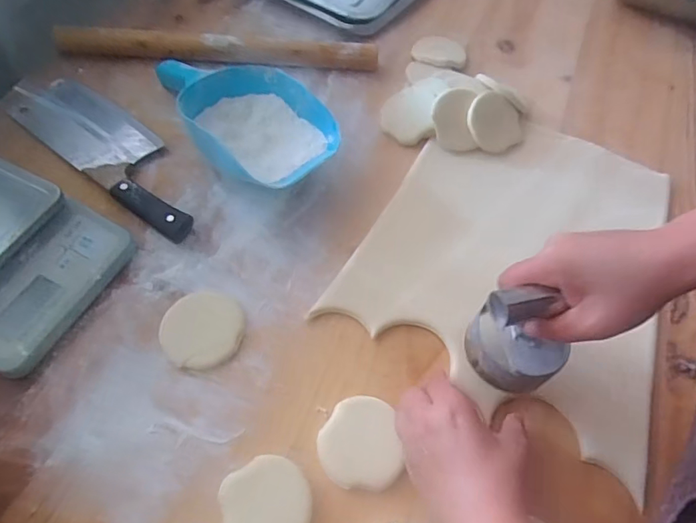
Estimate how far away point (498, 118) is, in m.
0.57
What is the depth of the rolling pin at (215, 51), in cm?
63.7
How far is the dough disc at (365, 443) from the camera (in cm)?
42.0
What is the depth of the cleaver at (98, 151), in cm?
56.3
